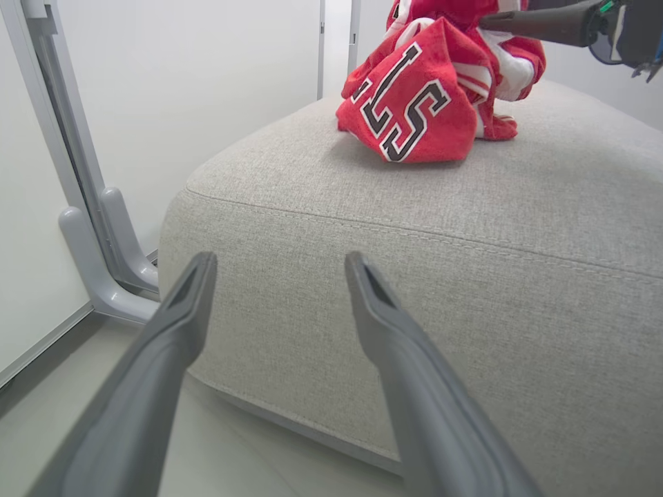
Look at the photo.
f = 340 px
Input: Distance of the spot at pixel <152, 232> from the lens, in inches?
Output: 24.9
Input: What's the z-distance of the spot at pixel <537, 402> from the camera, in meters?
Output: 0.234
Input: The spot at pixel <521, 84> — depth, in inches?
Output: 11.4
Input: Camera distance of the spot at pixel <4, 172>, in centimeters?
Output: 35.6
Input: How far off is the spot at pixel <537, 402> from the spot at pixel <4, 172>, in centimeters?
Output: 58.1
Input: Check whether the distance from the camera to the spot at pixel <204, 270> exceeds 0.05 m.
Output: yes
